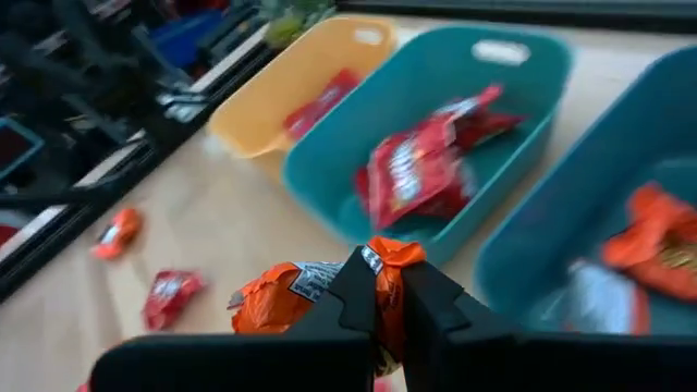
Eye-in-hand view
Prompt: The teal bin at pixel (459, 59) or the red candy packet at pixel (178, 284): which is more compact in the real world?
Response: The red candy packet

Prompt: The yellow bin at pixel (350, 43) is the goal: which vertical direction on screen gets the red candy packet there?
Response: Up

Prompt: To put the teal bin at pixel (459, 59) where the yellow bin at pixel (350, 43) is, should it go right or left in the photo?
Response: Left

